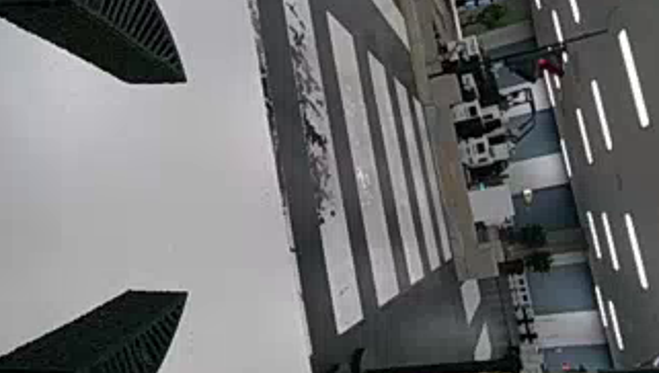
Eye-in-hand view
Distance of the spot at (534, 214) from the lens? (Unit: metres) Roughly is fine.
14.33 metres.

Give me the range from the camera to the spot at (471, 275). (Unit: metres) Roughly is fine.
6.28 metres.

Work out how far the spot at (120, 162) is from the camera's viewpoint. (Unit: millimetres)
398 millimetres.

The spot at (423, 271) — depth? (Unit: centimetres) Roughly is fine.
455 centimetres.

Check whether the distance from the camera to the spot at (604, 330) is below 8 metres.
Nope.

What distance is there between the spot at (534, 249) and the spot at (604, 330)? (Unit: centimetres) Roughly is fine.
302 centimetres.

